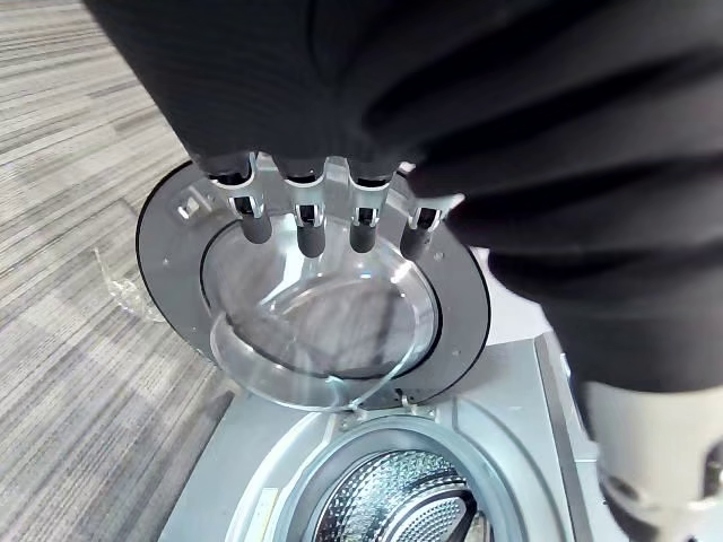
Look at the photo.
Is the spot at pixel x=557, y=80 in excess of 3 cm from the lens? Yes.
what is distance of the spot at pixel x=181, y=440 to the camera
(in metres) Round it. 0.61 m.
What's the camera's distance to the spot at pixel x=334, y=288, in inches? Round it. 13 in.
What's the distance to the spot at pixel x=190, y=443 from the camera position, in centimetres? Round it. 62 cm.
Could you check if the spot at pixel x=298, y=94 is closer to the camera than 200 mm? Yes.
